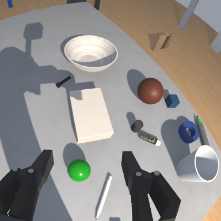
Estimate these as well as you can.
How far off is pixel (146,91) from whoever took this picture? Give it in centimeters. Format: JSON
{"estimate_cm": 33.6}
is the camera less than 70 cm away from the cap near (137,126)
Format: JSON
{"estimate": true}
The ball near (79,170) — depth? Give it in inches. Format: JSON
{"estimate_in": 9.2}
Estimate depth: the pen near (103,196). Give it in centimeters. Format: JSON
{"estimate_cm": 25.0}
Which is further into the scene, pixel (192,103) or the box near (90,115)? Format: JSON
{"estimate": "pixel (192,103)"}
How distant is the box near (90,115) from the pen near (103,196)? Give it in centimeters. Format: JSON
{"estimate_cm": 16.1}
